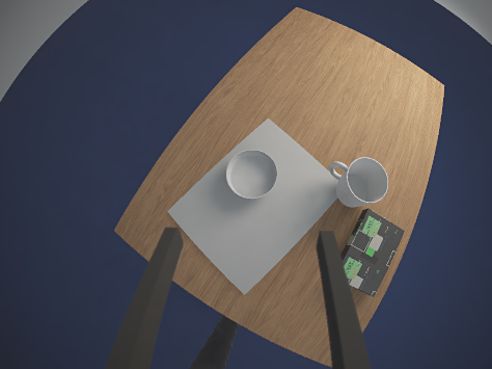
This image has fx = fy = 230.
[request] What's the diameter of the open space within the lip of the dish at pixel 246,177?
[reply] roughly 92 millimeters
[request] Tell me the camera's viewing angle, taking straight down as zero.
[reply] roughly 16°
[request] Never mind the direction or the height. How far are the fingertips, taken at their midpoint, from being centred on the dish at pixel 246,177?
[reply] roughly 127 millimeters
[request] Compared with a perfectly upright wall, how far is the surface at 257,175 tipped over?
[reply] roughly 90°
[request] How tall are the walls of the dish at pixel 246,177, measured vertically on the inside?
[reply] roughly 22 millimeters
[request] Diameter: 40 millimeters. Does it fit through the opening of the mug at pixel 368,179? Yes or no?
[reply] yes
